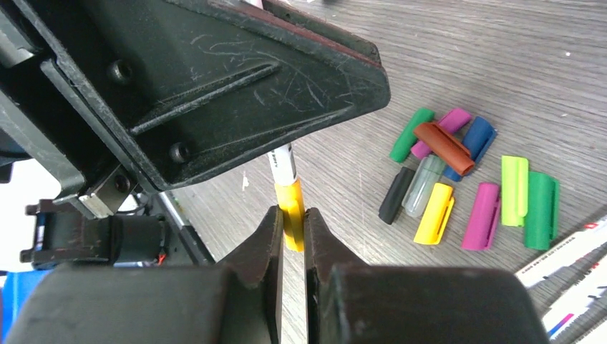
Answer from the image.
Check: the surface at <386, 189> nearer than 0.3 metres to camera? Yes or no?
Yes.
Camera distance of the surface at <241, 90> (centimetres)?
Its depth is about 9.5 centimetres.
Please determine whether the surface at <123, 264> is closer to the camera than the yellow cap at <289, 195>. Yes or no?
No.
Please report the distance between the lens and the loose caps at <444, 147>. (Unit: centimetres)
Around 18.9 centimetres.
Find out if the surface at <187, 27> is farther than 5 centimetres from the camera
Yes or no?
Yes.
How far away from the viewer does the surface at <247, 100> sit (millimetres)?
Close to 97 millimetres.
